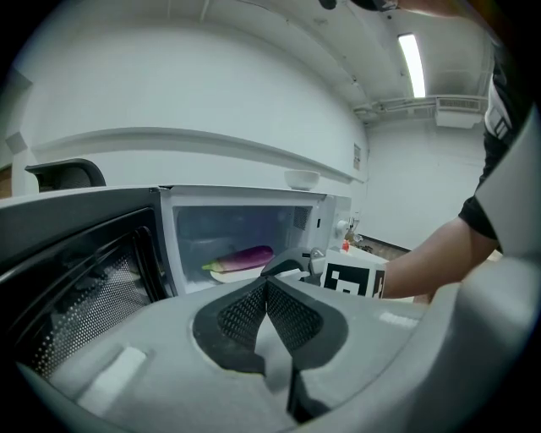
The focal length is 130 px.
**Question:** From where the camera sits, does the spot at (199,226) lie nearer than the eggplant @ (246,257)? (yes/no)
**Answer:** no

**Question:** Find the distance between the spot at (292,189) and the camera. Round it.
**Answer:** 33 cm

**Question:** Could you work out the distance between the spot at (199,226) and the eggplant @ (246,257)? Round it.
**Answer:** 25 cm

**Question:** Determine the distance from the spot at (374,268) to the spot at (380,228). Round it.
**Answer:** 366 cm

**Question:** Which is at a greater distance from the camera, the spot at (380,228) or the spot at (319,146)?
**Answer:** the spot at (380,228)

**Question:** Between the spot at (374,268) and the spot at (321,255), which is nearer the lens?
**Answer:** the spot at (374,268)

**Question:** Tell me how far into the scene the spot at (164,207) sits, measured from the camera. Round it.
**Answer:** 15 cm

**Question:** What distance separates the spot at (164,207) from the spot at (319,146)? Round it.
**Answer:** 202 cm

